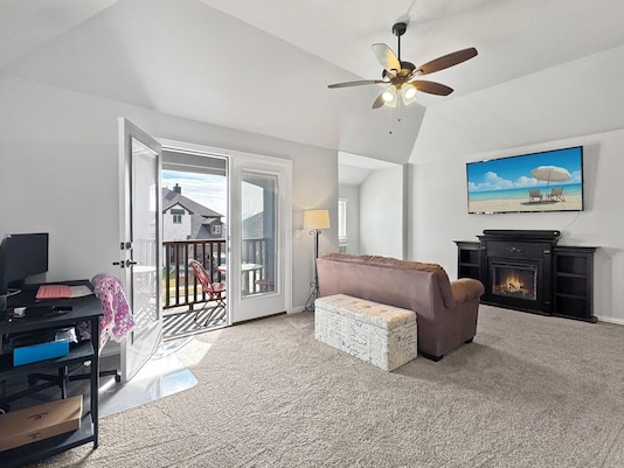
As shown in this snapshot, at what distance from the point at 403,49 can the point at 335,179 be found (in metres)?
2.16

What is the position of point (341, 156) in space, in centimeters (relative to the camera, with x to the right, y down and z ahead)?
(53, -137, 551)

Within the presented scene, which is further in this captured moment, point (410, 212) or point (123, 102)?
point (410, 212)

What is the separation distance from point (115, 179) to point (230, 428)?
2.46m

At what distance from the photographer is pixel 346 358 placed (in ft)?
9.71

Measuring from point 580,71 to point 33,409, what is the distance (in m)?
5.79

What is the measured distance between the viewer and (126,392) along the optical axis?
2.43 m

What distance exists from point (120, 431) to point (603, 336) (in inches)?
187

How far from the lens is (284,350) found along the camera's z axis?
10.4 ft

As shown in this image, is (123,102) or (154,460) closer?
(154,460)

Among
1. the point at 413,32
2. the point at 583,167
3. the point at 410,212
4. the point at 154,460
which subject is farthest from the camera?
the point at 410,212

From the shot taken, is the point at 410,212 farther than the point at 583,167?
Yes

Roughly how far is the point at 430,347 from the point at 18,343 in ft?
10.3

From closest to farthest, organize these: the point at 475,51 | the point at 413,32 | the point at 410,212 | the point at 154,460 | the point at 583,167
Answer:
the point at 154,460 → the point at 475,51 → the point at 413,32 → the point at 583,167 → the point at 410,212

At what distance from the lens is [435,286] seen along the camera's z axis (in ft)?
9.17

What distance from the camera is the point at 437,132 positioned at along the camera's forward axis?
5.21 metres

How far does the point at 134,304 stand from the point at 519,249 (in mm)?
4949

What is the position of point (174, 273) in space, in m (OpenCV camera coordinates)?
(-2.14, 0.61, 4.90)

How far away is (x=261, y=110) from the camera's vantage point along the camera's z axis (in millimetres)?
3732

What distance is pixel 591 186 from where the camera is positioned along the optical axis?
164 inches

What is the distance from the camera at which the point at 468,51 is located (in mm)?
2227

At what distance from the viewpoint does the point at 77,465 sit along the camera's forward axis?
172 centimetres

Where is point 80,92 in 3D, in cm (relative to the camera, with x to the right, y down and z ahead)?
(-211, -129, 283)
